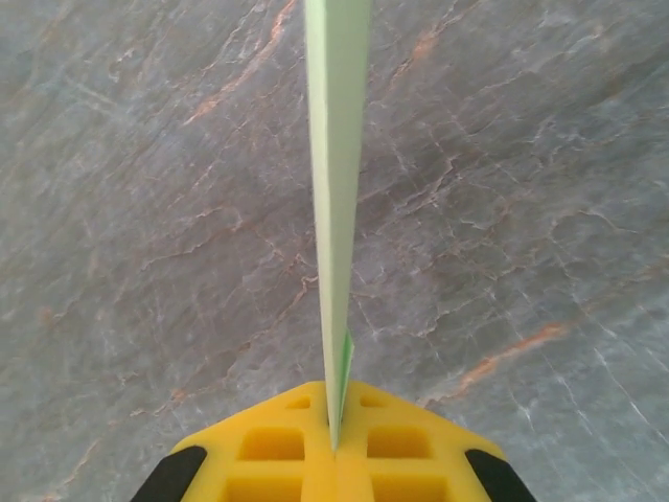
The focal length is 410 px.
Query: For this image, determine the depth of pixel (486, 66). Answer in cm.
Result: 21.5
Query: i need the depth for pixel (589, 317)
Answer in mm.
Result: 178
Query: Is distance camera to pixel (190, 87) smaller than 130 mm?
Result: No.
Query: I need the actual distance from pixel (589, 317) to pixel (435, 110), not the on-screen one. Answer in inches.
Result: 5.1
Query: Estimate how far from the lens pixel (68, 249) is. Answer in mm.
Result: 365
